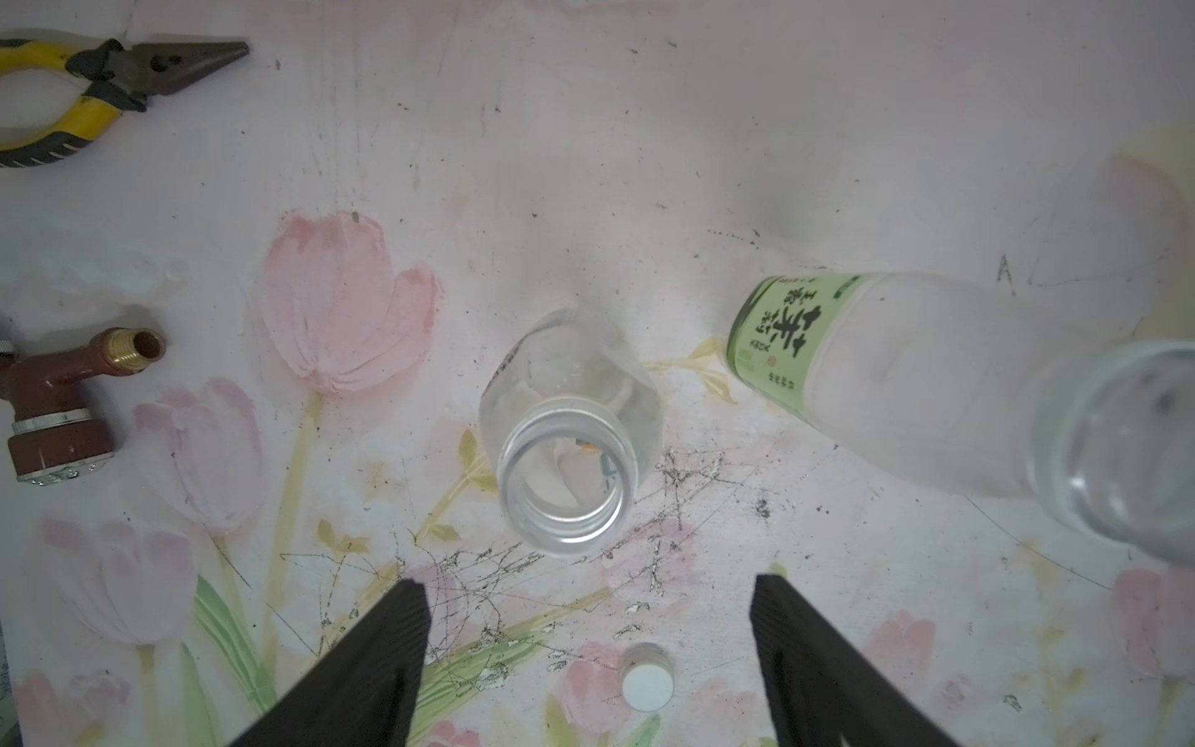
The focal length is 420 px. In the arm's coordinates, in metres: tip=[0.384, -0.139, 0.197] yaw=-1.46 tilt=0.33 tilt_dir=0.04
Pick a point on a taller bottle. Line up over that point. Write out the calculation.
Taller bottle: pixel (905, 388)
Where the gripper would land: (588, 532)
Gap right in the picture ~ 0.090 m
Gap up in the picture ~ 0.040 m
Picture right, in the arm's axes = (cos(yaw), sin(yaw)) = (cos(-1.46), sin(-1.46)) = (0.111, -0.994)
Picture up, in the arm's axes = (-sin(yaw), cos(yaw)) = (0.994, 0.111)
Move = gap right * picture right + gap up * picture up = 0.090 * (0.111, -0.994) + 0.040 * (0.994, 0.111) = (0.050, -0.085) m
Target = tip + move = (0.384, -0.139) + (0.050, -0.085) = (0.434, -0.224) m
Distance to move = sqrt(0.050**2 + (-0.085)**2) = 0.099 m
Lined up before the move (within 0.02 m)? 0.099 >= 0.02, so no
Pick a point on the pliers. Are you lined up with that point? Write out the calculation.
Pliers: pixel (109, 70)
Where the gripper would land: (588, 532)
Gap right in the picture ~ -0.259 m
Gap up in the picture ~ 0.182 m
Picture right, in the arm's axes = (cos(yaw), sin(yaw)) = (cos(-1.46), sin(-1.46)) = (0.111, -0.994)
Picture up, in the arm's axes = (-sin(yaw), cos(yaw)) = (0.994, 0.111)
Move = gap right * picture right + gap up * picture up = -0.259 * (0.111, -0.994) + 0.182 * (0.994, 0.111) = (0.152, 0.278) m
Target = tip + move = (0.384, -0.139) + (0.152, 0.278) = (0.536, 0.139) m
Distance to move = sqrt(0.152**2 + 0.278**2) = 0.317 m
Lined up (within 0.02 m)? 0.317 >= 0.02, so no
